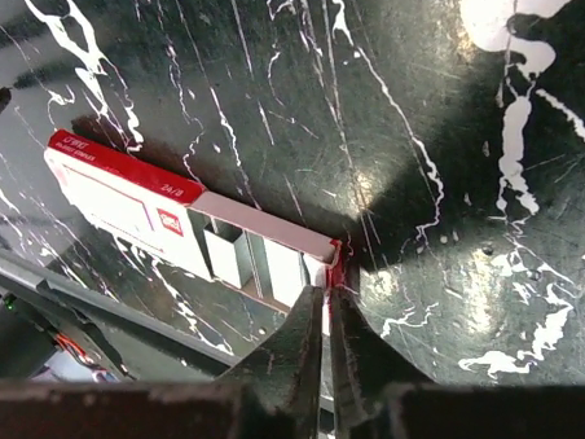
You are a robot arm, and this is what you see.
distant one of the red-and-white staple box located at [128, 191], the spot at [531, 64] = The red-and-white staple box located at [128, 191].
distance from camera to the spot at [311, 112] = 0.12 m.
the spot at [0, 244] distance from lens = 0.40 m.
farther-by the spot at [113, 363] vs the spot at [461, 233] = 0.30 m.
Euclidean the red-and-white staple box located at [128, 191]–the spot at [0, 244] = 0.28 m.
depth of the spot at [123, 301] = 0.31 m.
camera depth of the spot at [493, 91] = 0.09 m.
